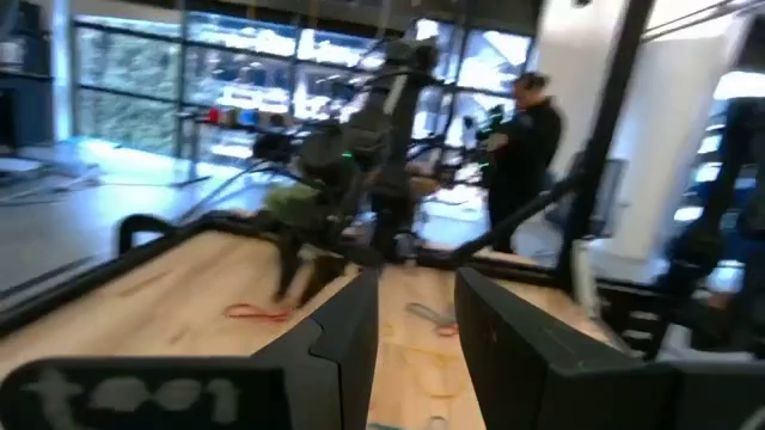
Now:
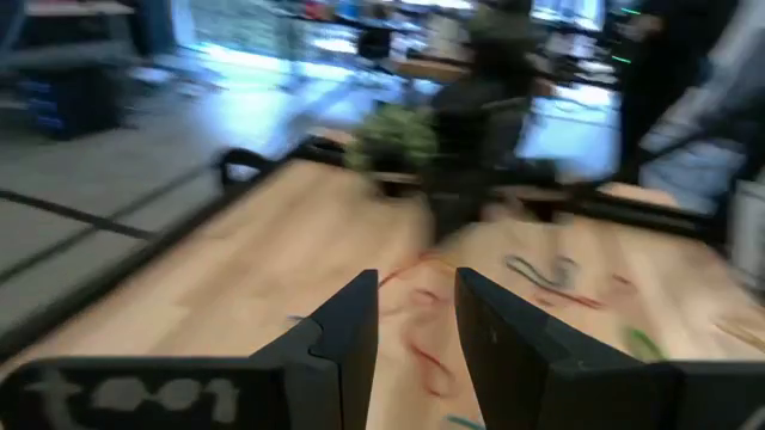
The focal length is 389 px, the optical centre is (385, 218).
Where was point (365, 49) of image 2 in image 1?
[260, 151]
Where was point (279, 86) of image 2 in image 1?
[167, 183]
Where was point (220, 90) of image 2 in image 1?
[100, 184]
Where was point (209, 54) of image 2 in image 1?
[90, 150]
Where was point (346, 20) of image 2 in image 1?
[243, 125]
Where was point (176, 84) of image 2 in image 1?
[41, 176]
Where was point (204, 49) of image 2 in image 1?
[84, 145]
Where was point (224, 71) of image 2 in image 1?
[106, 166]
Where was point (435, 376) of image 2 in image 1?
hidden
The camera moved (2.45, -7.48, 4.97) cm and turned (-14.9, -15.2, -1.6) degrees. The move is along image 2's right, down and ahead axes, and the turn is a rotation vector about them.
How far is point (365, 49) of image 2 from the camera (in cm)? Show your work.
Same point in image 1: (260, 151)
Lens distortion: small
Corrected for the turn = (260, 151) rotated by (14.9, 15.2, 1.6) degrees = (366, 43)
Parallax in y = 43 − 49 = -6 px, too small to triangulate
Depth ≈ 456.2 cm
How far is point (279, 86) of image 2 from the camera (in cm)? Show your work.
Same point in image 1: (167, 183)
Lens distortion: small
Corrected for the turn = (167, 183) rotated by (14.9, 15.2, 1.6) degrees = (282, 81)
Parallax in y = 81 − 86 = -5 px, too small to triangulate
Depth ≈ 466.8 cm
